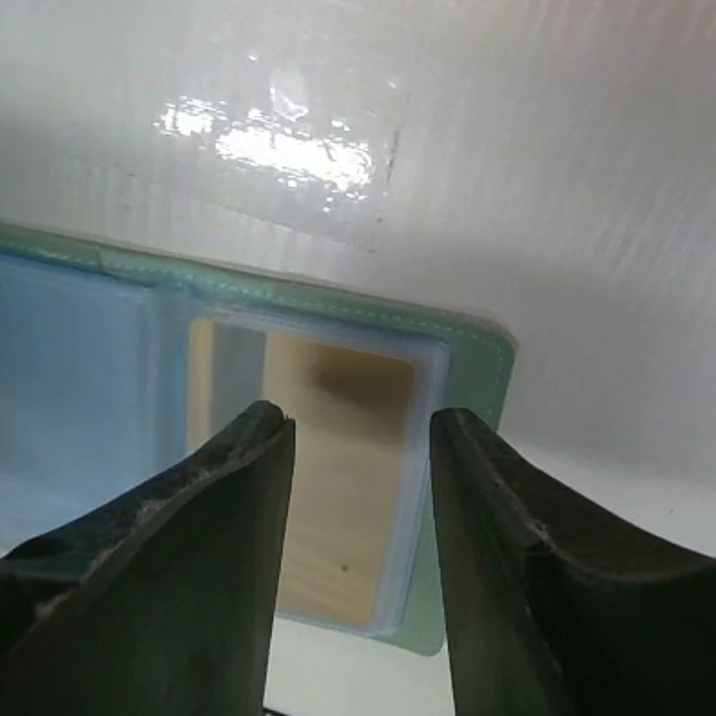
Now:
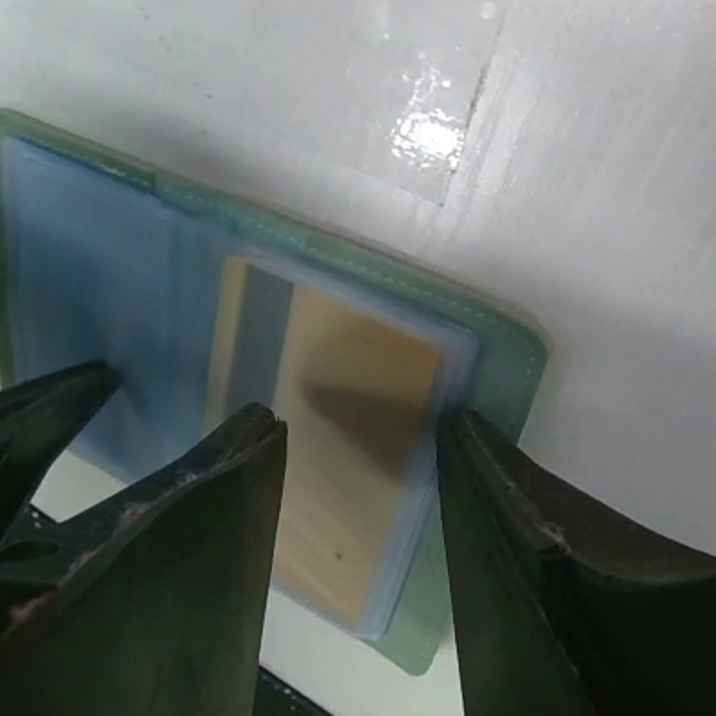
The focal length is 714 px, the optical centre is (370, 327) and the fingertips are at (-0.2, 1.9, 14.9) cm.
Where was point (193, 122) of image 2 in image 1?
[118, 200]
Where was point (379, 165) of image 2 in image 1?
[317, 217]
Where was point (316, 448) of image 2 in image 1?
[308, 474]
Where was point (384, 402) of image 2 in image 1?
[370, 420]
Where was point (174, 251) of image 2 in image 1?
[138, 323]
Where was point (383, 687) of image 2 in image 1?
[391, 680]
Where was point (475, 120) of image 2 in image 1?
[396, 173]
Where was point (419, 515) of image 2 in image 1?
[417, 517]
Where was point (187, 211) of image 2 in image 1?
[143, 283]
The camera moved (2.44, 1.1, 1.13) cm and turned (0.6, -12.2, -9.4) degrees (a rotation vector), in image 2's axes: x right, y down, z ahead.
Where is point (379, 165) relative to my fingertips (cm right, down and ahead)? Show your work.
Same point in image 1: (317, 217)
Lens distortion: small
Without the rotation = (317, 217) rotated by (-0.6, 12.2, 9.4) degrees = (487, 229)
Disparity in x = 487 - 379 = 108 px
Pixels from centre = 487 - 370 = 117 px
Depth = (focal length * move right - pixels from centre * move ahead) / disparity = (714 * 2.44 - 117 * 1.13) / 108 = (1742.16 - 132.21) / 108 = 1609.95 / 108 = 14.9 cm
Right of the camera = (x - centre x) * depth / focal length = (379 - 370) * 14.9 / 714 = 0.2 cm
Down from the camera = (y - centre y) * depth / focal length = (165 - 327) * 14.9 / 714 = -3.4 cm
From the fingertips = (right, down, depth) - fingertips = (0.2, -3.4, 14.9) - (-0.2, 1.9, 14.9) = (0.4, -5.3, 0.0) cm
If I closed now, would that point be between the fingertips? no
